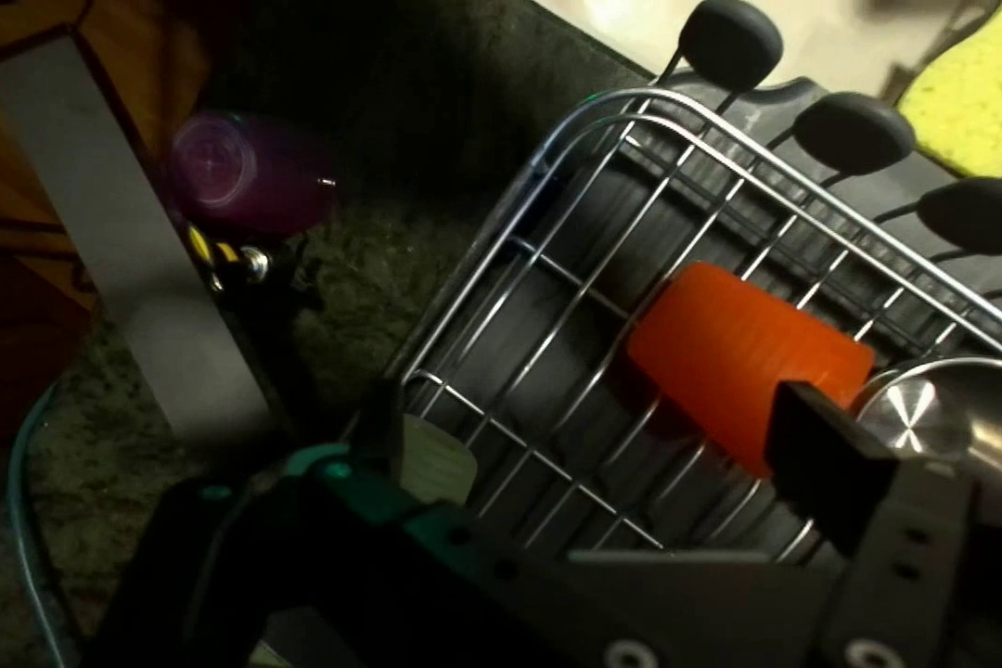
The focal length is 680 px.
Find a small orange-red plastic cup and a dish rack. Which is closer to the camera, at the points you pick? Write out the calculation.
Small orange-red plastic cup: at (724, 341), depth ≈ 29.3 cm
Dish rack: at (649, 191), depth ≈ 36.2 cm
Depths: 29.3 < 36.2
Closer to the camera: small orange-red plastic cup
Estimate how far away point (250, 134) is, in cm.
36.1
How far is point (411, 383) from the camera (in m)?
0.392
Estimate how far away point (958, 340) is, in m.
0.345
